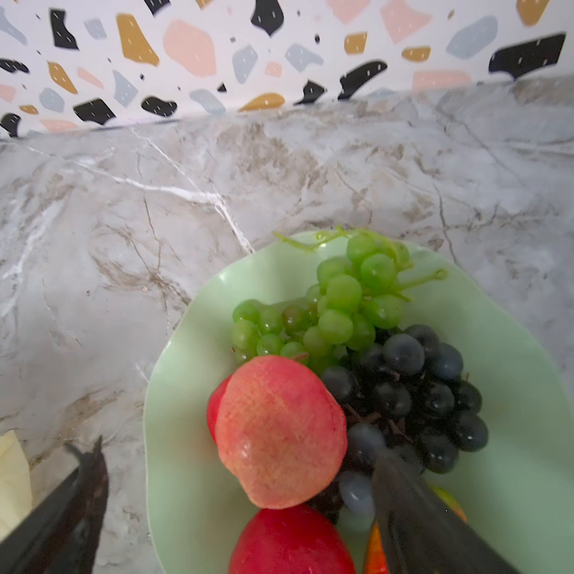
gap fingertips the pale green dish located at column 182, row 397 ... 5 inches
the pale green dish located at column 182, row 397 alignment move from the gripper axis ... left 2 inches, then down 3 inches
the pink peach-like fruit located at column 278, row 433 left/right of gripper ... right
